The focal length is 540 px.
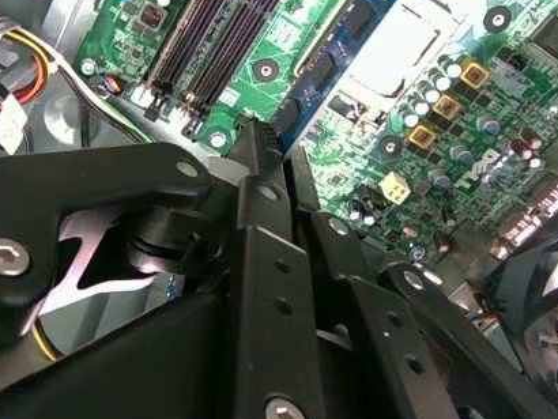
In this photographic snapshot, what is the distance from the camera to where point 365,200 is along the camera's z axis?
0.972ft

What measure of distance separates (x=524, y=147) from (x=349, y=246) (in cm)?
18.8

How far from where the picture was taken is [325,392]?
82mm

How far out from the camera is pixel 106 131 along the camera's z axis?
278 millimetres

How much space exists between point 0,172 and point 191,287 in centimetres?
4.5

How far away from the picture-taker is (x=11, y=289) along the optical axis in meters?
0.066

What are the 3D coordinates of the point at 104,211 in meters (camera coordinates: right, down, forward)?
(-0.031, 0.000, 0.093)

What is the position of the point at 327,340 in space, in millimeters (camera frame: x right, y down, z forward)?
(8, 22, 94)

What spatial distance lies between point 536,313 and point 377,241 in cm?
9.6

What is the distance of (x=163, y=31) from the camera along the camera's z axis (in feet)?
0.797

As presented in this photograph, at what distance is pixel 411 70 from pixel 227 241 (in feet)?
0.584

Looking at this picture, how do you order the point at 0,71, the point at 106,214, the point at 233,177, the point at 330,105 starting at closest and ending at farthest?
the point at 106,214
the point at 233,177
the point at 0,71
the point at 330,105

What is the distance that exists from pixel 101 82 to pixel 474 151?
0.191 metres

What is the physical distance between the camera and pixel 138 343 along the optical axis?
72 mm

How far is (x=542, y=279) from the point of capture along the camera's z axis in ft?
0.800

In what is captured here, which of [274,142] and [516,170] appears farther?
[516,170]

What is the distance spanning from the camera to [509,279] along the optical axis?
25.1 cm

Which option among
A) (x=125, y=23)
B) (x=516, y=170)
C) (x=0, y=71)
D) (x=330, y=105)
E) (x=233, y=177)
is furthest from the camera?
(x=516, y=170)

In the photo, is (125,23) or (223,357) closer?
(223,357)

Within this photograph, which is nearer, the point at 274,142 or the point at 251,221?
the point at 251,221

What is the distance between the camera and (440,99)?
260 mm

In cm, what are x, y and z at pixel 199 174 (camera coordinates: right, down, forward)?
(-1.7, -0.7, 11.3)
